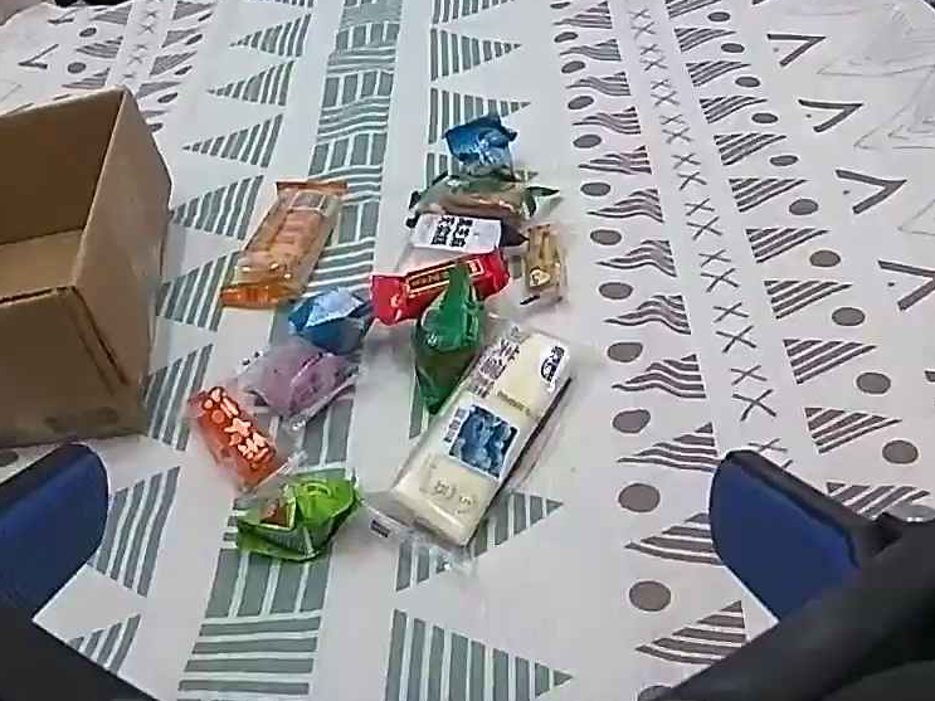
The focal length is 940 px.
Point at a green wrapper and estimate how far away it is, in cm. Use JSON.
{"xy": [300, 512], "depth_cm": 39.2}
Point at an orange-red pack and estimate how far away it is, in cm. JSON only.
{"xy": [239, 433], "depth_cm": 43.6}
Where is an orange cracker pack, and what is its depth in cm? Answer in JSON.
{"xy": [283, 243], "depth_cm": 54.2}
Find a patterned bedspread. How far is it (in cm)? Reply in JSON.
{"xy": [818, 205], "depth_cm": 51.6}
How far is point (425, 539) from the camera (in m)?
0.39
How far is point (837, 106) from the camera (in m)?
0.58
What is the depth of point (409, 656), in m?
0.35
